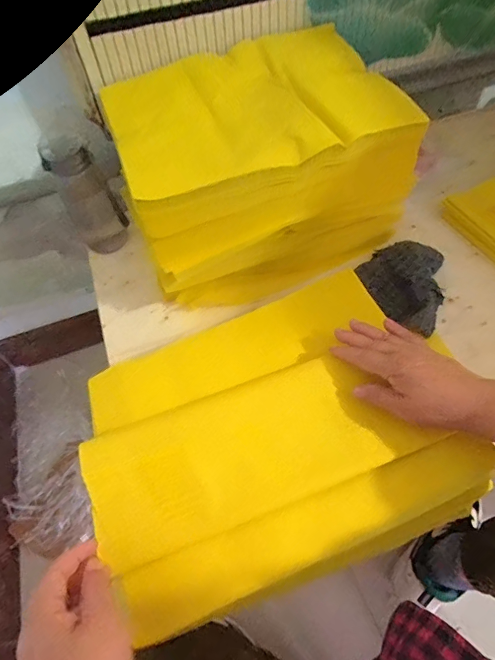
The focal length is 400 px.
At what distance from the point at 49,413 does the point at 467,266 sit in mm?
913

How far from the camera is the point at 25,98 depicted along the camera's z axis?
621mm

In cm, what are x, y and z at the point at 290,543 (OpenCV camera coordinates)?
(3.8, 18.8, 34.7)

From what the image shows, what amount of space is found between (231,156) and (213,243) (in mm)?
114

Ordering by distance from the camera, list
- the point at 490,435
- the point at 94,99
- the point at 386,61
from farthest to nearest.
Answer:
the point at 386,61
the point at 94,99
the point at 490,435

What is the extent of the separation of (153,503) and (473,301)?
1.563ft

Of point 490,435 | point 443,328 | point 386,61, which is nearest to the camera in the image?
point 490,435

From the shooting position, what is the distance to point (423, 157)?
2.152 feet

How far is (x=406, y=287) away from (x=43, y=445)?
0.819m

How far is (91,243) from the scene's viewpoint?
0.658 m

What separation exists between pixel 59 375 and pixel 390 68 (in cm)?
99.8

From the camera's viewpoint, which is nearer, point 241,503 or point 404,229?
point 241,503

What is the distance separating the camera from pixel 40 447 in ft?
2.883

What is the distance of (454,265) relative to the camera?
1.872 feet

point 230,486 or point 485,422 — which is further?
point 230,486

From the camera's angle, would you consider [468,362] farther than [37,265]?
No

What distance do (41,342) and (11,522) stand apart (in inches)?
16.60

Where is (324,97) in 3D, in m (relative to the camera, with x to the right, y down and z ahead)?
(0.095, -0.287, 0.488)

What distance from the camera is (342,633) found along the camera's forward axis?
648 millimetres

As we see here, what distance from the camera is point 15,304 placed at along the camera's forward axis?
90.3 centimetres

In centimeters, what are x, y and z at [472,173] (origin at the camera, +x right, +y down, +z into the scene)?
(40.1, -27.9, 70.4)

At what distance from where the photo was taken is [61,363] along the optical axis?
1035 mm

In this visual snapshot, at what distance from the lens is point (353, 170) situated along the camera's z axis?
472 millimetres
